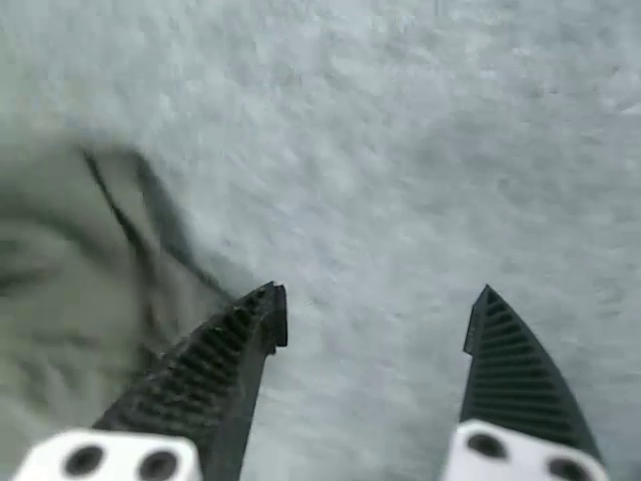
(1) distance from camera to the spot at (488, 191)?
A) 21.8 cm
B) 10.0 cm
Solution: A
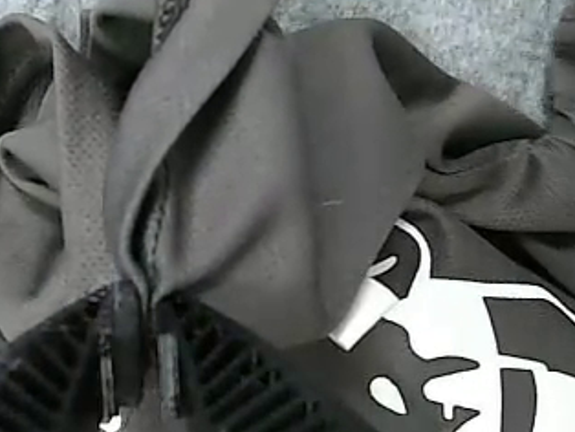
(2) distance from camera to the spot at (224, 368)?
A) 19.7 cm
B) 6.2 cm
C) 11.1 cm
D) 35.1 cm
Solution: C
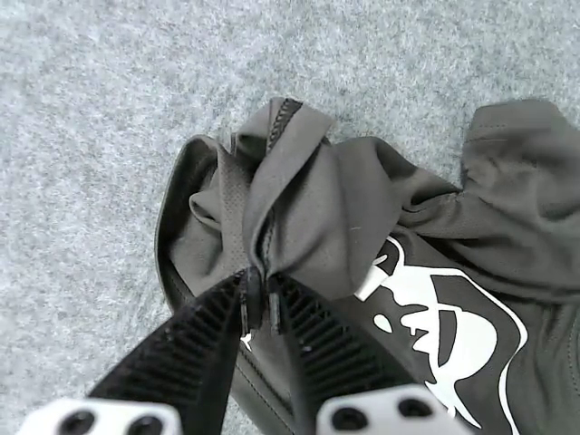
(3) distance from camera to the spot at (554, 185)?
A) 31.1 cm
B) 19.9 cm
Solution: B
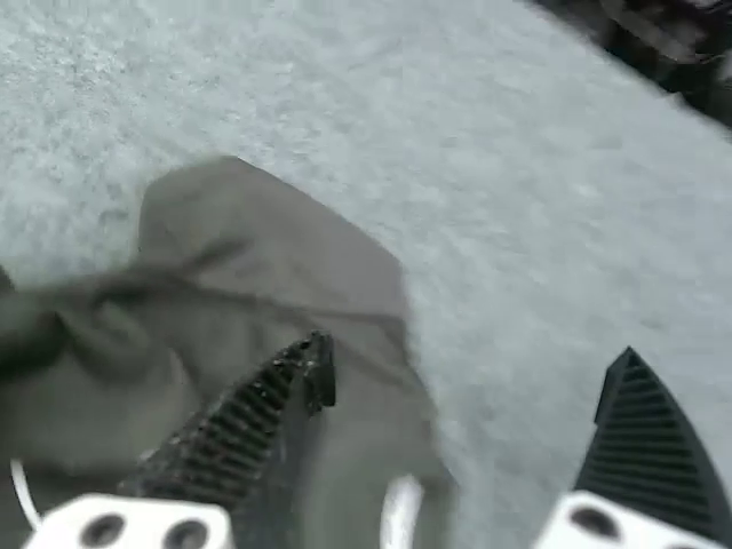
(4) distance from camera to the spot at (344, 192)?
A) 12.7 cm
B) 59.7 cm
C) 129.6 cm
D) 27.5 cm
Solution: D
